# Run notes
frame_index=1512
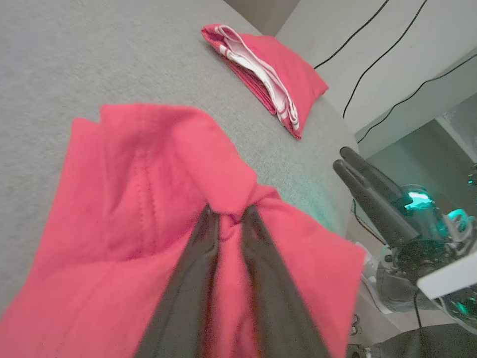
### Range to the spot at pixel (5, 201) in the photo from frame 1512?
The spot at pixel (5, 201) in the photo from frame 1512 lies at roughly 0.144 m from the camera.

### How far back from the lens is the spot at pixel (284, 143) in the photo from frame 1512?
The spot at pixel (284, 143) in the photo from frame 1512 lies at roughly 0.354 m from the camera.

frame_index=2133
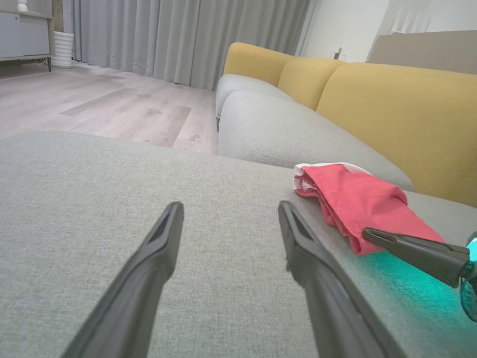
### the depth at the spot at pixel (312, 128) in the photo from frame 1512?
Looking through the camera, the spot at pixel (312, 128) in the photo from frame 1512 is about 0.418 m away.

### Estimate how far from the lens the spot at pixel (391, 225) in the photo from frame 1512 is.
The spot at pixel (391, 225) in the photo from frame 1512 sits 0.228 m from the camera.

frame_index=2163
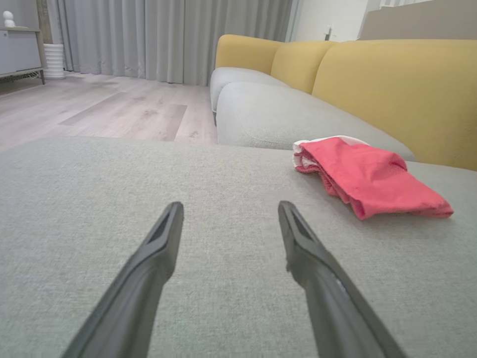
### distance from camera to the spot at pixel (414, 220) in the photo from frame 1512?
Relative to the camera, the spot at pixel (414, 220) in the photo from frame 1512 sits at a depth of 0.229 m.

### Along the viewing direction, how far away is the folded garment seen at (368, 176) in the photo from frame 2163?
The folded garment seen at (368, 176) in the photo from frame 2163 is at a depth of 0.293 m.

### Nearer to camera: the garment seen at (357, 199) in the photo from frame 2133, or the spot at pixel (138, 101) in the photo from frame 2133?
Of the garment seen at (357, 199) in the photo from frame 2133 and the spot at pixel (138, 101) in the photo from frame 2133, the one in front from the camera's view is the garment seen at (357, 199) in the photo from frame 2133.

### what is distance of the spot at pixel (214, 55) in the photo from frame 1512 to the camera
The distance from the camera to the spot at pixel (214, 55) in the photo from frame 1512 is 0.369 m.

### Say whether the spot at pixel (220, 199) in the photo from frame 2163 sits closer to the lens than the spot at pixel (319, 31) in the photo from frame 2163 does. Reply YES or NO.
YES.

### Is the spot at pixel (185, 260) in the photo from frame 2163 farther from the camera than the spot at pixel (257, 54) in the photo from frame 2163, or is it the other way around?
For the spot at pixel (185, 260) in the photo from frame 2163 versus the spot at pixel (257, 54) in the photo from frame 2163, the deeper object is the spot at pixel (257, 54) in the photo from frame 2163.

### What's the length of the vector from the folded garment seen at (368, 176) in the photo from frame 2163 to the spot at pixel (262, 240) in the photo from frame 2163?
In the real scene, the folded garment seen at (368, 176) in the photo from frame 2163 and the spot at pixel (262, 240) in the photo from frame 2163 are separated by 0.158 m, point to point.

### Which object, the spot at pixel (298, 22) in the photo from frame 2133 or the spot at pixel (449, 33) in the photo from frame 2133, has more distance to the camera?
Given the spot at pixel (298, 22) in the photo from frame 2133 and the spot at pixel (449, 33) in the photo from frame 2133, the farther one from the lens is the spot at pixel (298, 22) in the photo from frame 2133.

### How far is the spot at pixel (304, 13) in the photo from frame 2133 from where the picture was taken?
Relative to the camera, the spot at pixel (304, 13) in the photo from frame 2133 sits at a depth of 3.336 m.

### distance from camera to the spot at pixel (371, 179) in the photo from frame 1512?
The spot at pixel (371, 179) in the photo from frame 1512 appears at a camera distance of 0.270 m.

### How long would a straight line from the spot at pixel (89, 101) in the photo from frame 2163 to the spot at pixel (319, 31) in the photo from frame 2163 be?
The segment joining the spot at pixel (89, 101) in the photo from frame 2163 and the spot at pixel (319, 31) in the photo from frame 2163 has a length of 2.237 m.

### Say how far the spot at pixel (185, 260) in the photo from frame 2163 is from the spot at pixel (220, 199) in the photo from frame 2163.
The distance from the spot at pixel (185, 260) in the photo from frame 2163 to the spot at pixel (220, 199) in the photo from frame 2163 is 0.093 m.

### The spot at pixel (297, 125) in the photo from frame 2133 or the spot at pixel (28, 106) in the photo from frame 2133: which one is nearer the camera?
Of the spot at pixel (297, 125) in the photo from frame 2133 and the spot at pixel (28, 106) in the photo from frame 2133, nearest the camera position is the spot at pixel (297, 125) in the photo from frame 2133.

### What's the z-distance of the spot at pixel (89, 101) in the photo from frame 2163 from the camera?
In camera coordinates, the spot at pixel (89, 101) in the photo from frame 2163 has a depth of 2.031 m.

